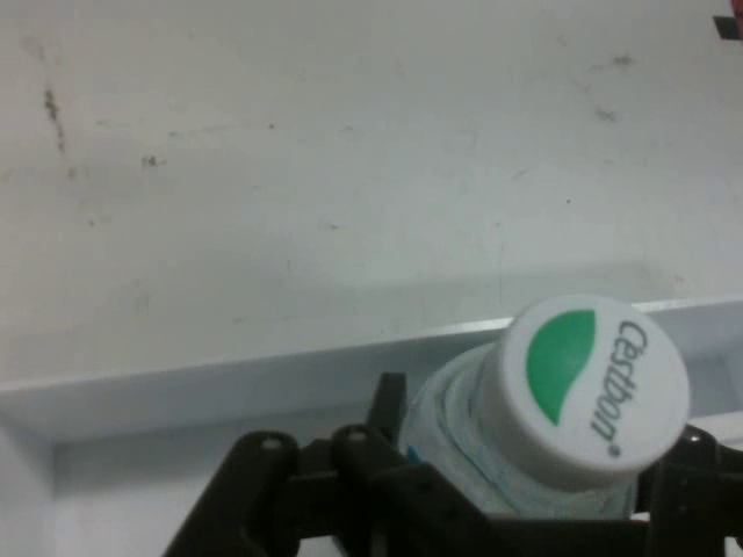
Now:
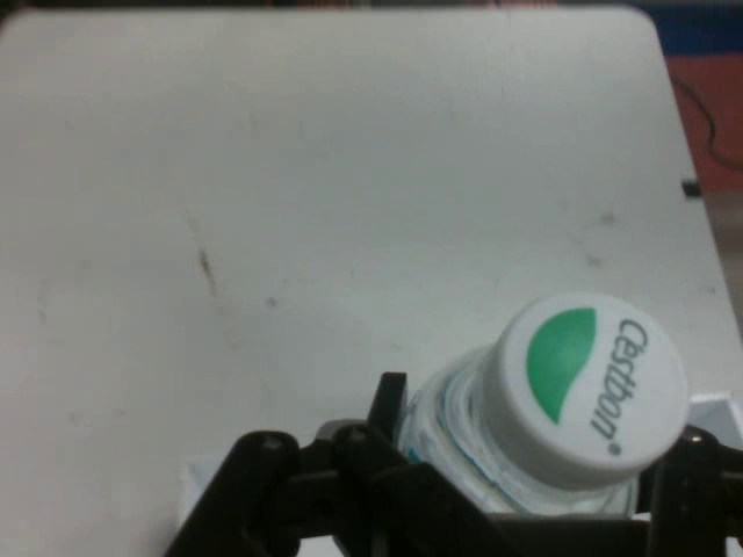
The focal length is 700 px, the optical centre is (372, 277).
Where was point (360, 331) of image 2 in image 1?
[281, 206]
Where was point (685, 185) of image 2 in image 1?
[720, 23]
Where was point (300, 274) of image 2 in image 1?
[193, 124]
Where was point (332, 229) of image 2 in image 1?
[242, 63]
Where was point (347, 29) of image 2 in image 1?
out of view
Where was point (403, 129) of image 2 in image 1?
out of view
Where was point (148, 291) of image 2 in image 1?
out of view
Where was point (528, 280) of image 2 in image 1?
[517, 140]
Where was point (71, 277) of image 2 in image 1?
out of view
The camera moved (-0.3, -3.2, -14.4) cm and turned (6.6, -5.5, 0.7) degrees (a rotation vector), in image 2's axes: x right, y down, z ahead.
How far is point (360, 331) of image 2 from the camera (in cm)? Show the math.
In image 1: (281, 206)
Lens distortion: small
Without the rotation = (281, 206) rotated by (-6.6, 5.5, -0.7) degrees = (349, 288)
Disparity in y = 288 - 331 = -43 px
Pixels from centre = 288 - 277 = 11 px
Depth = (focal length × move down - pixels from centre × move ahead) / disparity = (700 × (-3.2) - 11 × (-14.4)) / (-43) = (-2240 - (-158.4)) / (-43) = -2081.6 / (-43) = 48.4 cm
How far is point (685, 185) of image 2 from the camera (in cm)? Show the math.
In image 1: (720, 23)
Lens distortion: small
Without the rotation = (720, 23) rotated by (-6.6, 5.5, -0.7) degrees = (791, 95)
Disparity in x = 791 - 685 = 106 px
Pixels from centre = 791 - 372 = 419 px
Depth = (focal length × move right - pixels from centre × move ahead) / disparity = (700 × (-0.3) - 419 × (-14.4)) / 106 = (-210 - (-6033.6)) / 106 = 5823.6 / 106 = 54.9 cm
